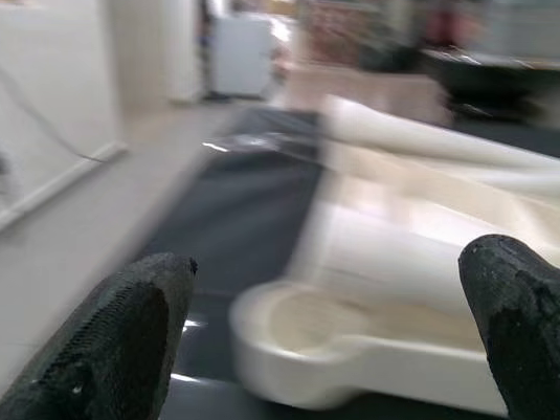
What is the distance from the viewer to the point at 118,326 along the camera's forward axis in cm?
6.8

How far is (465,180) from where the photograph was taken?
0.392m

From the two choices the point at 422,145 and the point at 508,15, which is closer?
the point at 422,145

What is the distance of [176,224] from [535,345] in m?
0.309

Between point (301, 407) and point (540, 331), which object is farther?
point (301, 407)

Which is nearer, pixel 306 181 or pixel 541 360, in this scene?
pixel 541 360

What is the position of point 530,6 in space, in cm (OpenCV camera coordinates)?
(54.1, -43.9, 91.2)

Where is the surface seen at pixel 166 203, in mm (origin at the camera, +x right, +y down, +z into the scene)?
(-101, -5, 386)

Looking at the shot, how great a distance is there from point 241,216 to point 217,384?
18.1 cm

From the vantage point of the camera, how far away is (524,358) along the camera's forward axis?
7.1 centimetres

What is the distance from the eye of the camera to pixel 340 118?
44.5 centimetres

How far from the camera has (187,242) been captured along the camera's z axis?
1.071ft

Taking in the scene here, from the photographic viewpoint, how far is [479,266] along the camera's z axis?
8.6 centimetres

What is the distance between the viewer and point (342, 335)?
0.584 ft

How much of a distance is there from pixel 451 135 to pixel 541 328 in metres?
0.398

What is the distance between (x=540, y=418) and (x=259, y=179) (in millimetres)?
380

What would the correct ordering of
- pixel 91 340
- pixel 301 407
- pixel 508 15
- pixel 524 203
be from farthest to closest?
1. pixel 508 15
2. pixel 524 203
3. pixel 301 407
4. pixel 91 340

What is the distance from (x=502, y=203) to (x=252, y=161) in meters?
0.257

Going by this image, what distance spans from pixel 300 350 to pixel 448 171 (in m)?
0.293

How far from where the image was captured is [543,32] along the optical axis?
0.928 meters

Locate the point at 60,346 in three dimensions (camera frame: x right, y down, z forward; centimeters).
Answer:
(-3.2, 2.0, 6.3)

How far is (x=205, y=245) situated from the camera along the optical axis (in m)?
0.322

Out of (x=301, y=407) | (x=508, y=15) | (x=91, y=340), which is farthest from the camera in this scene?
(x=508, y=15)
